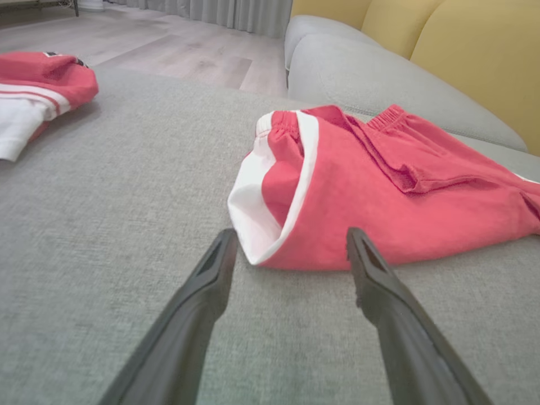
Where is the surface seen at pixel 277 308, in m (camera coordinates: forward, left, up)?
(0.139, -0.004, -0.054)

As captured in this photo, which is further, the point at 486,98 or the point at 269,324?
the point at 486,98

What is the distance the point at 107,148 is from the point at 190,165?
64 millimetres

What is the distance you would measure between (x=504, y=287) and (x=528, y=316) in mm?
21

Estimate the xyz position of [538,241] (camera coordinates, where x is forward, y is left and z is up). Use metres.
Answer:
(0.206, -0.224, -0.032)

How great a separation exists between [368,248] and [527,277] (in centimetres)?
17.6

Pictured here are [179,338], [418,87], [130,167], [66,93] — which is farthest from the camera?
[418,87]

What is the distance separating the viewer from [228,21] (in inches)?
126.73

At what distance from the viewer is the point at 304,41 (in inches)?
51.95

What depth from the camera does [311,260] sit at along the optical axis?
150 millimetres

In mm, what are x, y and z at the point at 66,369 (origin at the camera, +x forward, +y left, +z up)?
(111, 83, -68)

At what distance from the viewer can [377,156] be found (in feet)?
0.693

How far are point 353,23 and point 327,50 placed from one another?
179.4 cm

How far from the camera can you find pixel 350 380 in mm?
120

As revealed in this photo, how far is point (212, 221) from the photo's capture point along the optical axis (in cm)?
17.5

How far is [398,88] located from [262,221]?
0.659m

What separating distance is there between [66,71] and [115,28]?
98.69 inches

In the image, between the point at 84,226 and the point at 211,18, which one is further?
the point at 211,18

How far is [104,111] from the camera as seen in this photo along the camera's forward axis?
26.6cm

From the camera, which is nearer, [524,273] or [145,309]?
[145,309]

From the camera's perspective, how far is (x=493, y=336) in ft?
0.466

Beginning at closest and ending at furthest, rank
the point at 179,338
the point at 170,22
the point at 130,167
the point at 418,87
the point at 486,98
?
1. the point at 179,338
2. the point at 130,167
3. the point at 418,87
4. the point at 486,98
5. the point at 170,22

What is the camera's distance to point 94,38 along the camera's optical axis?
6.097ft
